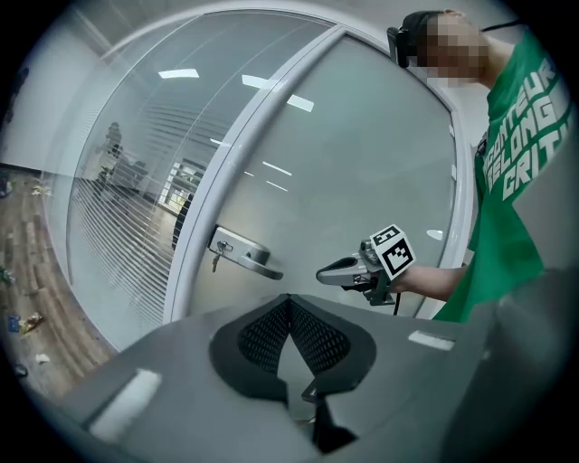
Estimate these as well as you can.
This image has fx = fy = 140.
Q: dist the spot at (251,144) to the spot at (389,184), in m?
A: 0.445 m
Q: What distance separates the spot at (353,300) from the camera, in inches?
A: 15.5 in
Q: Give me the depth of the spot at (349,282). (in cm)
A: 24.9 cm
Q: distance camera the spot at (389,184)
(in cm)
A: 38.0 cm
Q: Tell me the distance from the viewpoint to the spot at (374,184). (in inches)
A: 14.8 in
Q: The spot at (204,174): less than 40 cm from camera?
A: Yes
